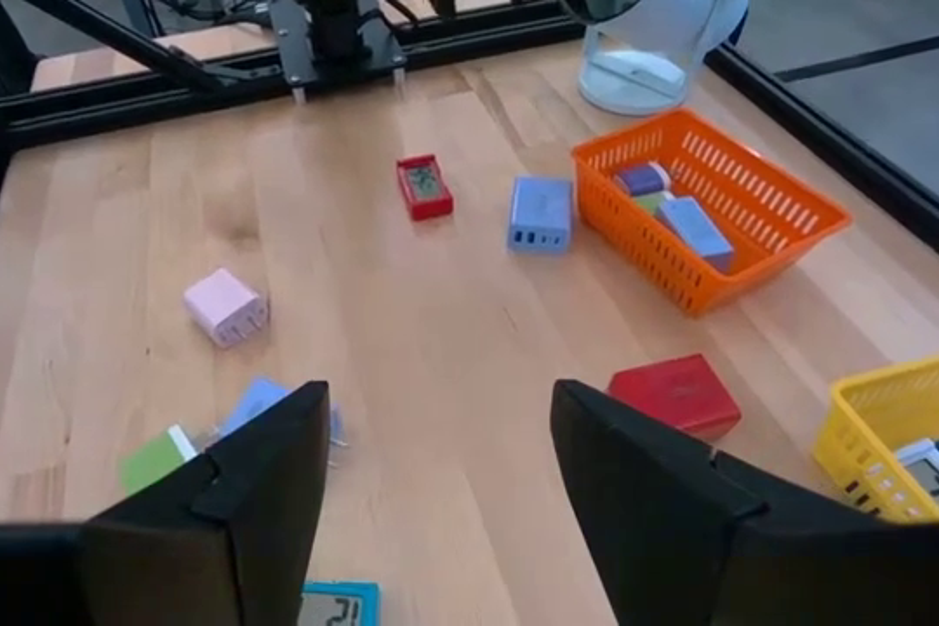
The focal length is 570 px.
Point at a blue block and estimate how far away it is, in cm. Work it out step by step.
Pixel: (541, 218)
Edge pixels: (511, 213), (572, 216)
Apparent size = sqrt((572 - 511)^2 + (216 - 213)^2) = 61 px
Actual size ≈ 4.5 cm
Depth = focal length * actual size / apparent size = 570 * 4.5 / 61 = 42.0 cm
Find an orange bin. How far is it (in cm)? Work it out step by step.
Pixel: (772, 216)
Edge pixels: (638, 267), (745, 147)
Apparent size = sqrt((745 - 638)^2 + (267 - 147)^2) = 161 px
Actual size ≈ 12.1 cm
Depth = focal length * actual size / apparent size = 570 * 12.1 / 161 = 42.8 cm
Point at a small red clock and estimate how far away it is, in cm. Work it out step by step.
Pixel: (428, 200)
Edge pixels: (402, 194), (442, 180)
Apparent size = sqrt((442 - 402)^2 + (194 - 180)^2) = 42 px
Actual size ≈ 3.6 cm
Depth = focal length * actual size / apparent size = 570 * 3.6 / 42 = 48.9 cm
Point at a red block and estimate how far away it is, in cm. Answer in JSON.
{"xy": [672, 390], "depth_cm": 32.4}
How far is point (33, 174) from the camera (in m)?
0.54
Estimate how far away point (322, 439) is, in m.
0.10
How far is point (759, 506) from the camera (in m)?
0.06
